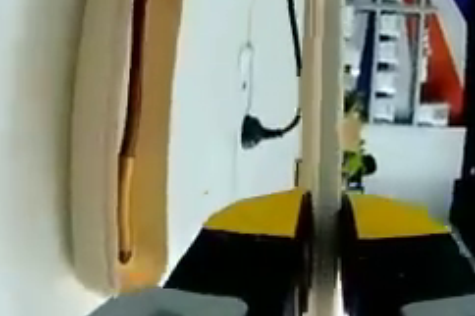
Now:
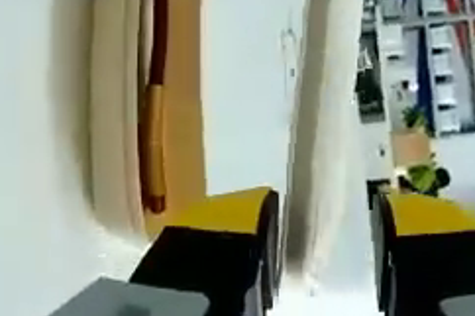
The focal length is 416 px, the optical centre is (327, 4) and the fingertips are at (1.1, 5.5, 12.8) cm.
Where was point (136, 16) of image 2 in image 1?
[119, 72]
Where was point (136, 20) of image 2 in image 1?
[119, 76]
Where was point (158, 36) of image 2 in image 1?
[132, 93]
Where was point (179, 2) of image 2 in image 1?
[154, 65]
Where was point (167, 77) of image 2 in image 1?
[139, 140]
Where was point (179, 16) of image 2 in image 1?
[153, 78]
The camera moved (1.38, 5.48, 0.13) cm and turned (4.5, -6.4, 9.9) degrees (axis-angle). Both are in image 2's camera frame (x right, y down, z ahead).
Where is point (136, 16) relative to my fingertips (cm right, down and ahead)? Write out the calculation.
Same point in image 1: (119, 72)
Lens distortion: too large to triangulate
Depth by eye ~ 13.3 cm
Right of the camera ~ -6.6 cm
Down from the camera ~ 0.4 cm
Offset = (right, down, depth) - fingertips = (-6.6, 0.4, 13.3) - (1.1, 5.5, 12.8) = (-7.7, -5.1, 0.5) cm
Between the fingers? no
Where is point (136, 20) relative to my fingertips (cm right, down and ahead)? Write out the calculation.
Same point in image 1: (119, 76)
Lens distortion: too large to triangulate
Depth by eye ~ 13.3 cm
Right of the camera ~ -6.6 cm
Down from the camera ~ 0.5 cm
Offset = (right, down, depth) - fingertips = (-6.6, 0.5, 13.3) - (1.1, 5.5, 12.8) = (-7.7, -5.0, 0.5) cm
Between the fingers? no
